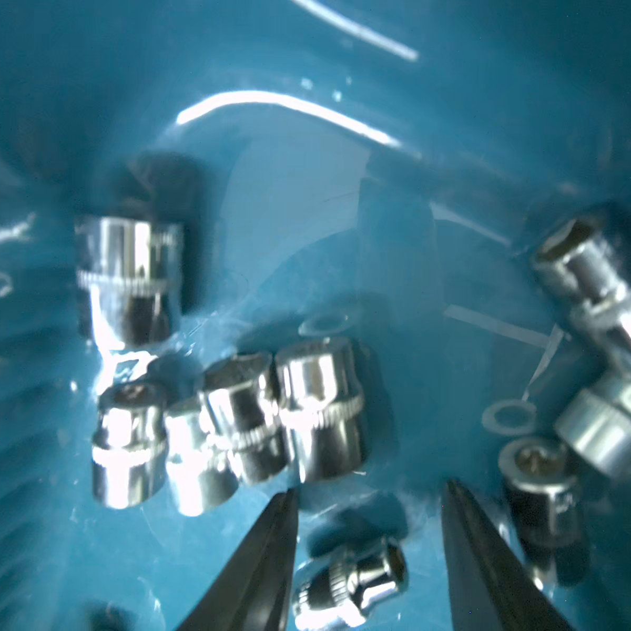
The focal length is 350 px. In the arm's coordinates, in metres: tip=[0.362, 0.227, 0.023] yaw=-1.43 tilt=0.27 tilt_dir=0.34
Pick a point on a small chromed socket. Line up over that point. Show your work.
Small chromed socket: at (353, 579)
Spot straight below the gripper: (368, 500)
Offset right in the picture ~ -0.003 m
Offset up in the picture ~ -0.012 m
Picture right, in the arm's axes = (cos(yaw), sin(yaw)) = (cos(-1.43), sin(-1.43)) = (0.140, -0.990)
Picture up, in the arm's axes = (-sin(yaw), cos(yaw)) = (0.990, 0.140)
Move = offset right * picture right + offset up * picture up = -0.003 * (0.140, -0.990) + (-0.012) * (0.990, 0.140) = (-0.012, 0.001) m
Goal = tip + move = (0.362, 0.227) + (-0.012, 0.001) = (0.350, 0.228) m
Distance to move = sqrt((-0.012)**2 + 0.001**2) = 0.012 m
Already lined up (within 0.02 m)? 0.012 < 0.02, so yes
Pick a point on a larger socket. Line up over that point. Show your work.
Larger socket: at (127, 280)
Spot straight below the gripper: (368, 500)
Offset right in the picture ~ -0.048 m
Offset up in the picture ~ 0.059 m
Picture right, in the arm's axes = (cos(yaw), sin(yaw)) = (cos(-1.43), sin(-1.43)) = (0.140, -0.990)
Picture up, in the arm's axes = (-sin(yaw), cos(yaw)) = (0.990, 0.140)
Move = offset right * picture right + offset up * picture up = -0.048 * (0.140, -0.990) + 0.059 * (0.990, 0.140) = (0.052, 0.056) m
Goal = tip + move = (0.362, 0.227) + (0.052, 0.056) = (0.414, 0.283) m
Distance to move = sqrt(0.052**2 + 0.056**2) = 0.076 m
Already lined up (within 0.02 m)? 0.076 >= 0.02, so no
